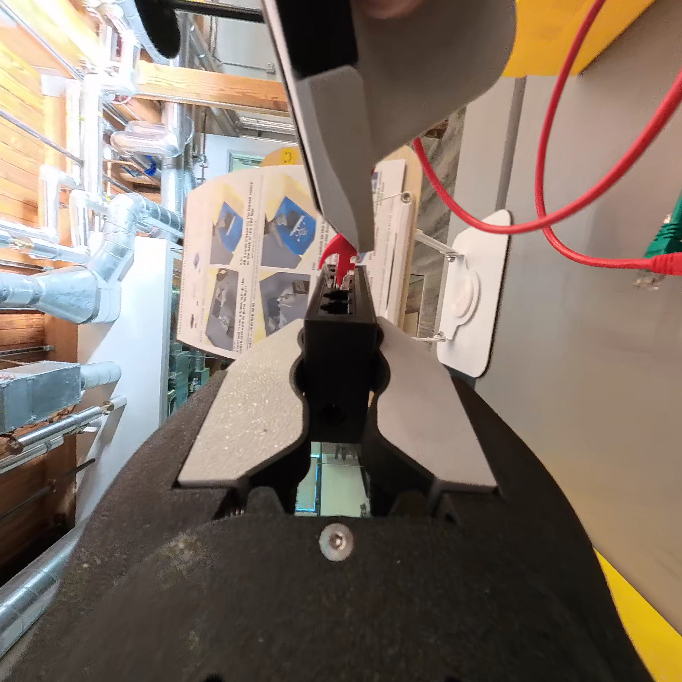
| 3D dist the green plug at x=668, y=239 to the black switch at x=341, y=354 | 21.8 cm. |
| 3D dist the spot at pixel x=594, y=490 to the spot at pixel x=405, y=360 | 23.6 cm. |
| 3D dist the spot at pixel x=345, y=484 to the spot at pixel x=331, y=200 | 510.9 cm. |
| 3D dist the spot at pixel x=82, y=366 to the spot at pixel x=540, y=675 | 309.5 cm. |
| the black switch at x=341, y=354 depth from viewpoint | 9.5 cm. |
